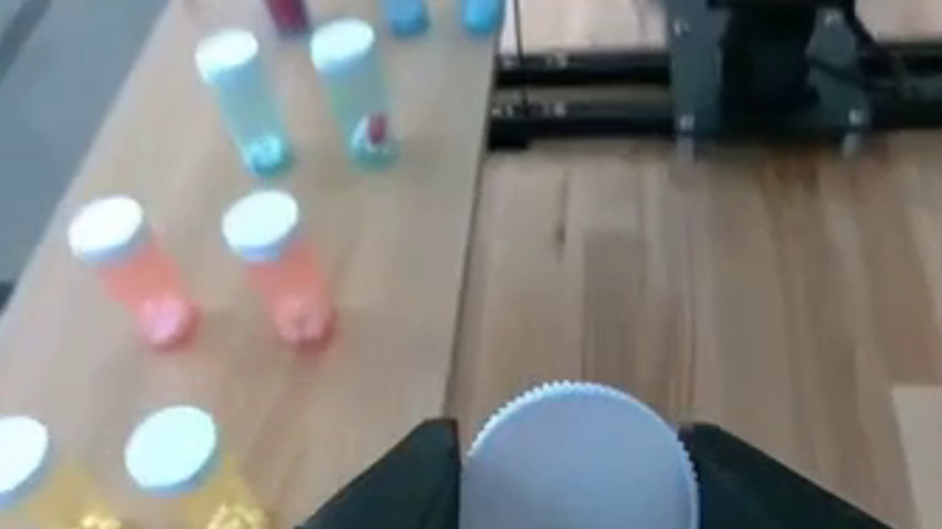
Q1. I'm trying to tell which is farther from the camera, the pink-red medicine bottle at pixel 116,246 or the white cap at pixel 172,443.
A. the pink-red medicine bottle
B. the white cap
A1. A

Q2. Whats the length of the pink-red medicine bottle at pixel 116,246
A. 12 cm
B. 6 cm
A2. B

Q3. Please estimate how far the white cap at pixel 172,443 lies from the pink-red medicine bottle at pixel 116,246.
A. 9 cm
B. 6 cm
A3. A

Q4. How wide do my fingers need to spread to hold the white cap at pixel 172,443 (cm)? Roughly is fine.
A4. 3 cm

